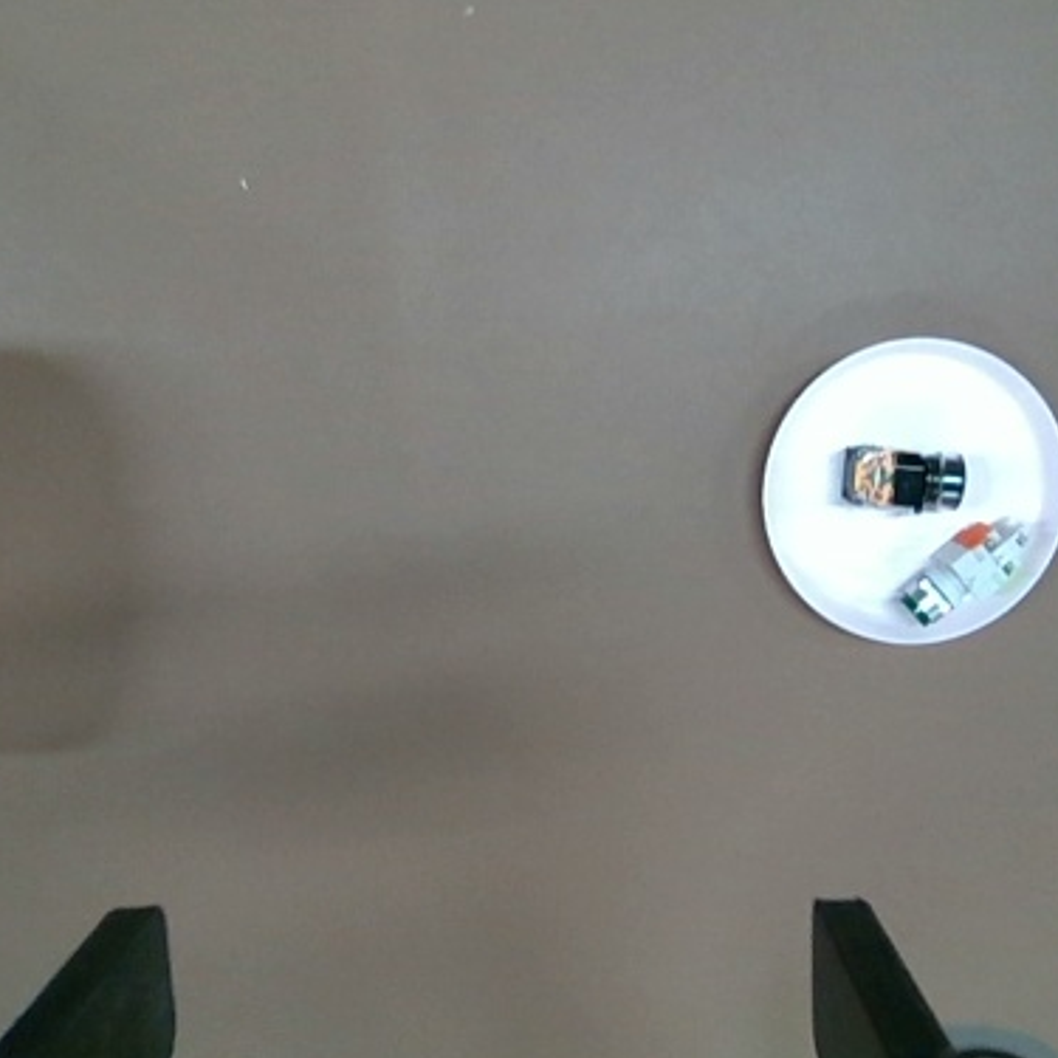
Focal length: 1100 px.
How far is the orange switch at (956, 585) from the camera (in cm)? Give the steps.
Real span ≈ 8.4 cm
Edges: (921, 621), (1017, 525)
Span in the image = sqrt((1017 - 921)^2 + (621 - 525)^2) = 136 px
Depth = focal length * real span / span in the image = 1100 * 8.4 / 136 = 67.9 cm
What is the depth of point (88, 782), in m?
0.703
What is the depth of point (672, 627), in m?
0.686
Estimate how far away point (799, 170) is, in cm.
64.9
